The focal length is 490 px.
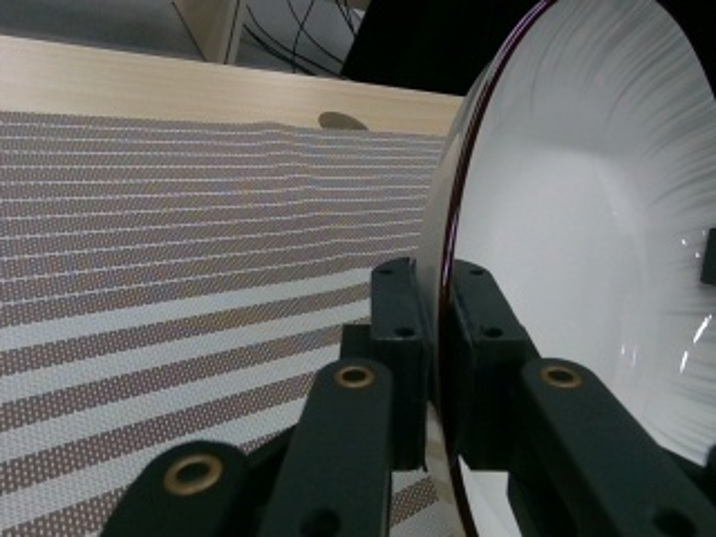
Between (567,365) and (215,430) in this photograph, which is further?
(215,430)

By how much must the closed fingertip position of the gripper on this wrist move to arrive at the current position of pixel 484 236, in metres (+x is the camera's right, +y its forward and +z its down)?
(0.024, 0.044, -0.018)

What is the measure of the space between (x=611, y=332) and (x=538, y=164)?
7.7 centimetres

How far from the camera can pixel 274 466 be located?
66 millimetres

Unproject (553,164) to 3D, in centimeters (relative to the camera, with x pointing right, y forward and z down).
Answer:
(6.9, 16.7, -3.7)

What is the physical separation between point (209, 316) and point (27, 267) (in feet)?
0.27

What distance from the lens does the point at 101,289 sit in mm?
235

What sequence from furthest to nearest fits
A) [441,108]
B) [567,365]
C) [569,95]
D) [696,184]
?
[441,108] → [696,184] → [569,95] → [567,365]

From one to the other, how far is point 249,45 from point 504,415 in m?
1.94

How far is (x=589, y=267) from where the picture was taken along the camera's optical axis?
0.18 meters

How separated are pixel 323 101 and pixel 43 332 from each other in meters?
0.31

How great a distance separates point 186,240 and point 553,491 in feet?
0.81

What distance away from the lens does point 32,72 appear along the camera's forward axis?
1.054ft

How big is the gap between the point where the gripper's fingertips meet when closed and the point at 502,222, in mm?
62

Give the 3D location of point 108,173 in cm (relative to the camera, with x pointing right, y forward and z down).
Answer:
(-14.2, 28.6, -5.4)

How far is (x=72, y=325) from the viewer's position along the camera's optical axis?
21.8cm

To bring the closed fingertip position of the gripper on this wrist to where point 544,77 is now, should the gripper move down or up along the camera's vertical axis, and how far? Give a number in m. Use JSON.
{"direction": "up", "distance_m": 0.066}

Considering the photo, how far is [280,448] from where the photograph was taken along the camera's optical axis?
0.225 ft

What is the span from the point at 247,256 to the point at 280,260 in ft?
0.06

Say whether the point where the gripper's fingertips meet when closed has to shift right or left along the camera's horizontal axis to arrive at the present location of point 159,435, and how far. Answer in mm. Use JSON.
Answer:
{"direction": "left", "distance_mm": 96}

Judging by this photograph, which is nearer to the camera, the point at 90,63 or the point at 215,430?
the point at 215,430

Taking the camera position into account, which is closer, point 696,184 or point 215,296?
point 696,184

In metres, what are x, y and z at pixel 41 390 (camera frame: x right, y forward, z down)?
(-0.123, 0.196, 0.047)

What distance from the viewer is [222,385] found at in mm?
223

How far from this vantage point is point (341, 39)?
6.642 ft

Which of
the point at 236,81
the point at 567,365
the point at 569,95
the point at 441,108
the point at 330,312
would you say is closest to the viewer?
the point at 567,365

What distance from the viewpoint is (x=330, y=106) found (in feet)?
1.45
